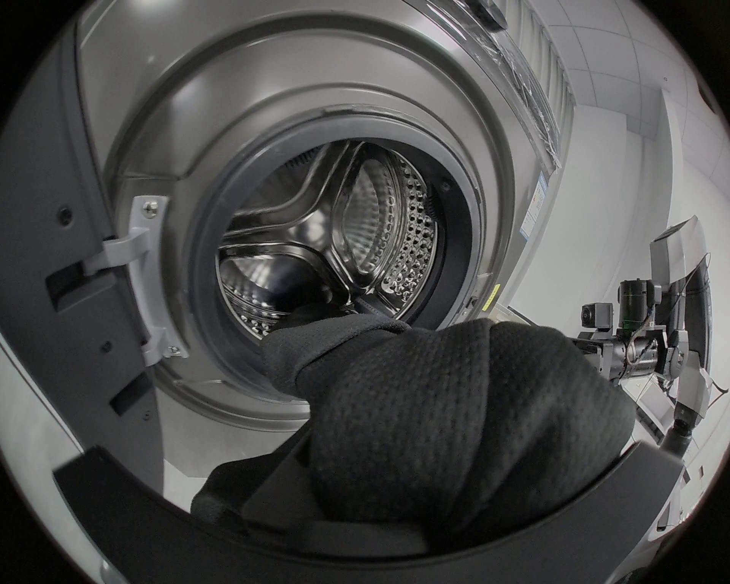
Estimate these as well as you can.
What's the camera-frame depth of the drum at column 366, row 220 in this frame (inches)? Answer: Around 18.5 in
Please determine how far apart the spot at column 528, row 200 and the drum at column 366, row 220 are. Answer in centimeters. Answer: Around 34.6 cm
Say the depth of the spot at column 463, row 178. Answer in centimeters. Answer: Around 16.3 cm
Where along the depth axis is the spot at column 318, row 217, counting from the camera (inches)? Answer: Around 15.6 in
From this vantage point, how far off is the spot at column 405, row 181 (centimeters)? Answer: Around 43.4 cm
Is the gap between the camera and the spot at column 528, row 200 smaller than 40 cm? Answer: Yes
